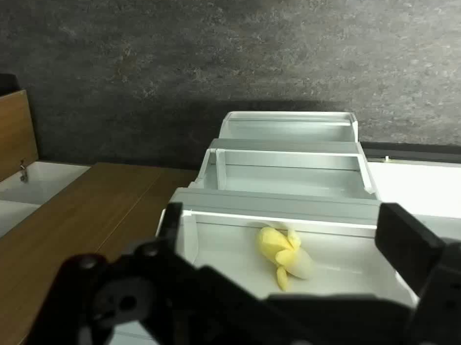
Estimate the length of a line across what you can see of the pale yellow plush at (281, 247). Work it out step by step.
Actual span ≈ 10.9 cm
Opposite edges: (270, 226), (297, 276)
Span in the image = √((297 − 270)² + (276 − 226)²) = 57 px
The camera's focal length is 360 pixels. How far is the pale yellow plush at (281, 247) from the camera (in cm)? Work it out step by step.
Depth = focal length × actual span ÷ span in the image = 360 × 10.9 ÷ 57 = 68.8 cm
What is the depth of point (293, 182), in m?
1.041
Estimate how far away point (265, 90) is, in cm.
152.4
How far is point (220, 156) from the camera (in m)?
0.999
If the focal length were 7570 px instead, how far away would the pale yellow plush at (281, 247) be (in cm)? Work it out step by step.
Depth = focal length × actual span ÷ span in the image = 7570 × 10.9 ÷ 57 = 1447.6 cm
